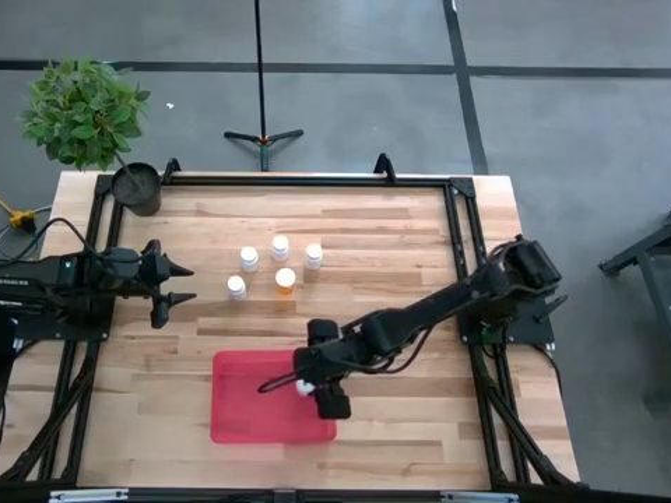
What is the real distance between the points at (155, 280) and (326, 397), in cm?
38.2
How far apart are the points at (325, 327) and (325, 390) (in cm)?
11.6
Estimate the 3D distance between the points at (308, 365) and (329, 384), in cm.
12.5
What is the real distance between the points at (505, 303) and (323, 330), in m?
0.34
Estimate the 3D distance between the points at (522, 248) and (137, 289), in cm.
68.0
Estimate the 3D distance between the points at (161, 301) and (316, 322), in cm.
30.6
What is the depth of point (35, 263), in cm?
79.6
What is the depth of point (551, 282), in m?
0.66
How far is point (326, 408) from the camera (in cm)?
78.0
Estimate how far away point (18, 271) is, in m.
0.78
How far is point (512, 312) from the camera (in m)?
0.88
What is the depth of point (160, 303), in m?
0.86
